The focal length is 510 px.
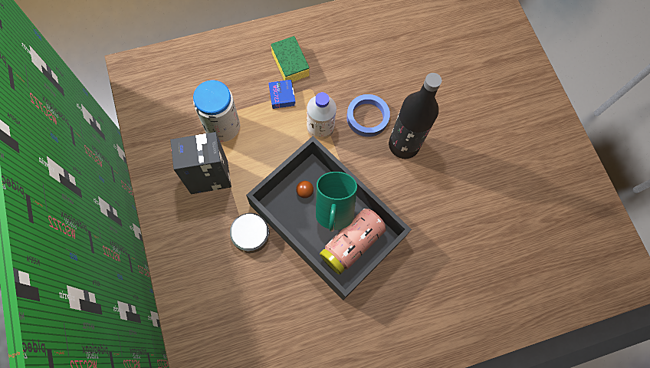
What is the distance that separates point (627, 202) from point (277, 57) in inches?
68.25

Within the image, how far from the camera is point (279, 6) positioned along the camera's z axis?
2.452 m

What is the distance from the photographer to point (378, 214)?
3.800 feet

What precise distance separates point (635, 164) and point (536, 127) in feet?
4.264

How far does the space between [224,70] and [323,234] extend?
0.487 m

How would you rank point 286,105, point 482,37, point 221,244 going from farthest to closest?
point 482,37, point 286,105, point 221,244

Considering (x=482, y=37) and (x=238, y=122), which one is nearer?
(x=238, y=122)

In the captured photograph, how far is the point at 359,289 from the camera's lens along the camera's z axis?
112.0cm

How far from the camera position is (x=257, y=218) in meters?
1.127

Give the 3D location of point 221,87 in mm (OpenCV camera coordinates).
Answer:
(-220, -206, 1095)

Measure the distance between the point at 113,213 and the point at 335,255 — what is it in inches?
24.58

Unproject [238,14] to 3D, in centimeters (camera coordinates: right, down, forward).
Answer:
(-41.1, -79.9, 242.9)

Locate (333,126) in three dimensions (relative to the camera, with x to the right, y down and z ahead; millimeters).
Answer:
(19, -135, 1196)

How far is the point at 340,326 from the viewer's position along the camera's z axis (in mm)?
1094

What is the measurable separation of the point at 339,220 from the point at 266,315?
10.16 inches

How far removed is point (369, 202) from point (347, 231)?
3.79 inches

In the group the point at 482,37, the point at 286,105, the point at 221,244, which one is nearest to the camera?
the point at 221,244

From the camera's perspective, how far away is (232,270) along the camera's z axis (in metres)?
1.124

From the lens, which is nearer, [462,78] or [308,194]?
[308,194]

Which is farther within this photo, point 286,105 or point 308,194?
point 286,105

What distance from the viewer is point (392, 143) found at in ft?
3.913

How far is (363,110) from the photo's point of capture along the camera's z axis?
4.132 feet

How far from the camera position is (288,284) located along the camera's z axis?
1118 mm
